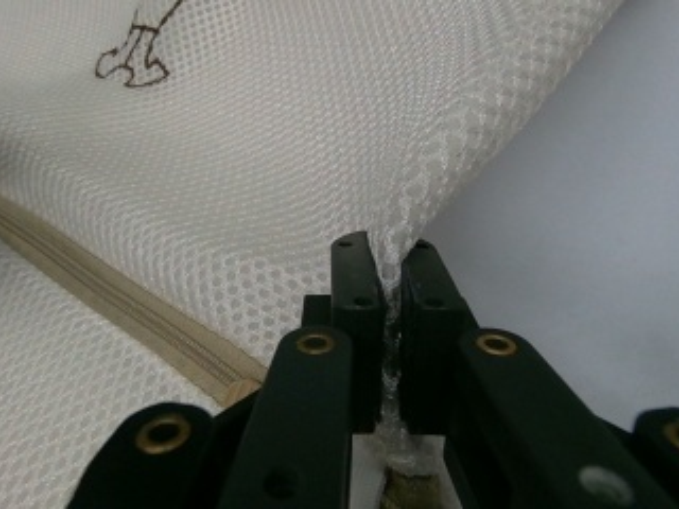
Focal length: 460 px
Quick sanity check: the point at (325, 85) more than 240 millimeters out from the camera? No.
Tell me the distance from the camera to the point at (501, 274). 137 millimeters.
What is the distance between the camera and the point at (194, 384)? 118 millimeters.
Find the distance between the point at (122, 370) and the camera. 128 millimeters.
